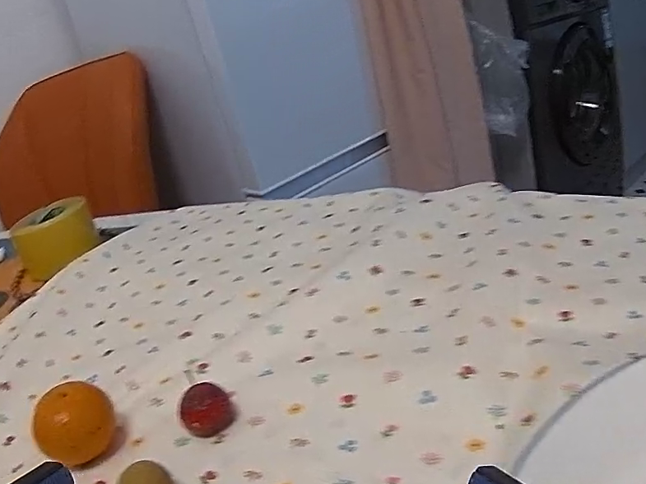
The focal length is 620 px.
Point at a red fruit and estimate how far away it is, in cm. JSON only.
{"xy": [206, 408], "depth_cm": 28.4}
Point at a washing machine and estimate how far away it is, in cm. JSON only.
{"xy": [558, 11], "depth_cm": 138.7}
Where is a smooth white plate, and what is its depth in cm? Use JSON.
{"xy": [644, 438], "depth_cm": 18.2}
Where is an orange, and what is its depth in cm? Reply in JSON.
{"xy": [73, 423], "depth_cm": 27.9}
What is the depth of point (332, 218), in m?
0.474
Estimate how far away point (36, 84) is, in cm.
121.1
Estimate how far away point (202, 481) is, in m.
0.264
